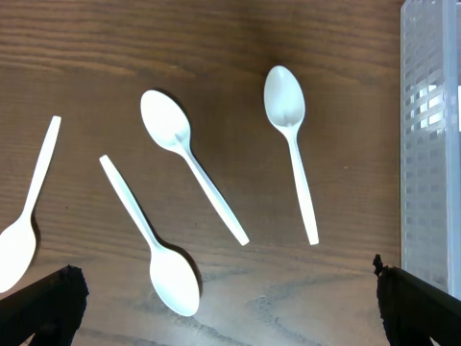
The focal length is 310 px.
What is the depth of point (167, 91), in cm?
30.9
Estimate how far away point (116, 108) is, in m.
0.309
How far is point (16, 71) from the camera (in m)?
0.315
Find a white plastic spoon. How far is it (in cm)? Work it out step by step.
Pixel: (284, 100)
Edge pixels: (277, 66), (312, 244)
Size in pixels = √((312 − 277)² + (244 − 66)²) = 181 px
True size ≈ 17.0 cm
Depth = focal length × true size / size in pixels = 310 × 17.0 / 181 = 29.1 cm
